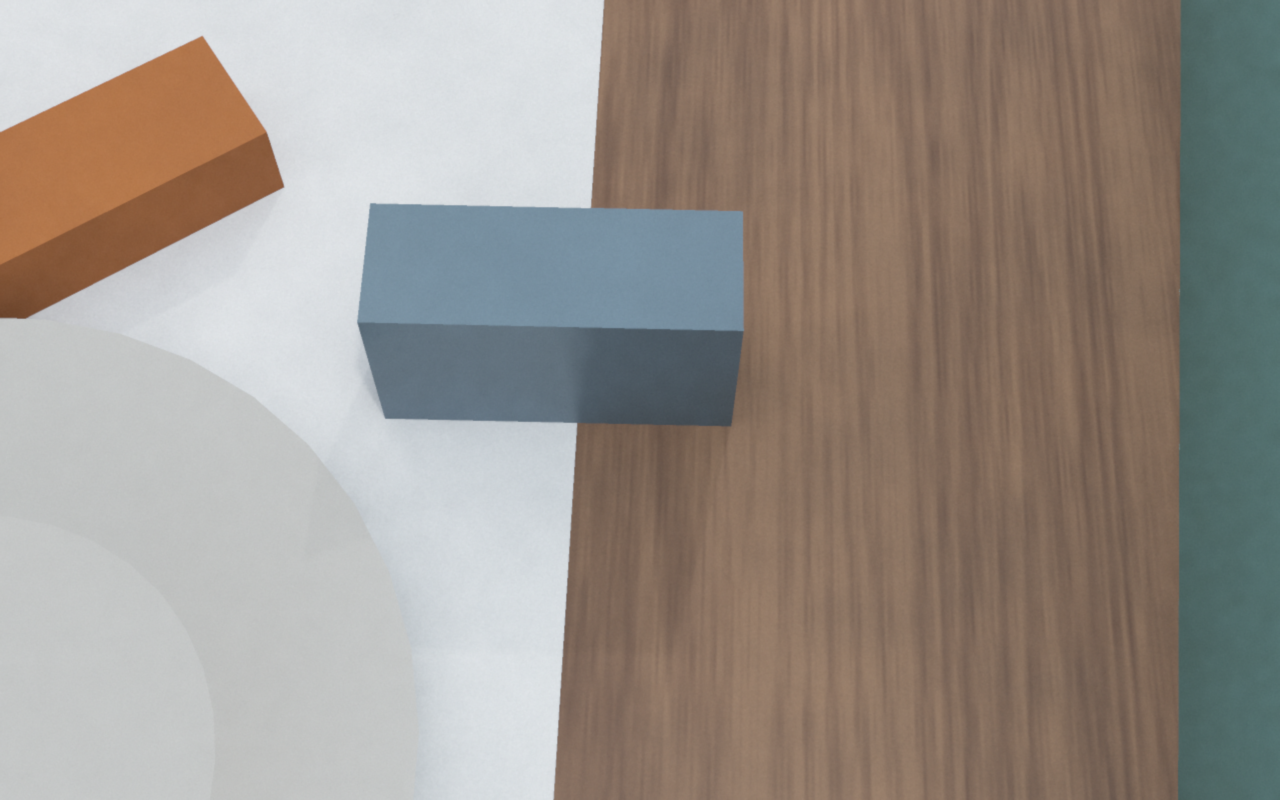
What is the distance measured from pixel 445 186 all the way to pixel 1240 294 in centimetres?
20.5

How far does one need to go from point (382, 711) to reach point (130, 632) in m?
0.067

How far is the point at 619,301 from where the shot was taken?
38.5 centimetres

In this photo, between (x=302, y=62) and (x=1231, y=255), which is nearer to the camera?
(x=1231, y=255)

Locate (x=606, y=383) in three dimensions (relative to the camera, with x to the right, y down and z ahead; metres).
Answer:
(-0.008, -0.004, 0.406)

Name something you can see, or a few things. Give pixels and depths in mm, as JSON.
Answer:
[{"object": "block", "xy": [553, 313], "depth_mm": 383}]

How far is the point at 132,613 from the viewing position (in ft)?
1.309

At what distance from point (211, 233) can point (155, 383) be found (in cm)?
5.5

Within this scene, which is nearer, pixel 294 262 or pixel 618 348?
pixel 618 348

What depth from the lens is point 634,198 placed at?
1.497ft

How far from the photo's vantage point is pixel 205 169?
1.419 feet

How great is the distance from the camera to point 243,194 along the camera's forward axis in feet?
1.475

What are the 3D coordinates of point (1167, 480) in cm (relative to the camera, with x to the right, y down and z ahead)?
(13.1, 2.0, 42.1)

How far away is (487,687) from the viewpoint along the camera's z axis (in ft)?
1.299

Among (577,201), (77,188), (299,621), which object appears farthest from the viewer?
(577,201)

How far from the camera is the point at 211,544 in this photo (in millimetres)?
401

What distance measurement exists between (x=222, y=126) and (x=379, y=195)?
45mm

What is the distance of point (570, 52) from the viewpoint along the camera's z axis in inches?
18.84
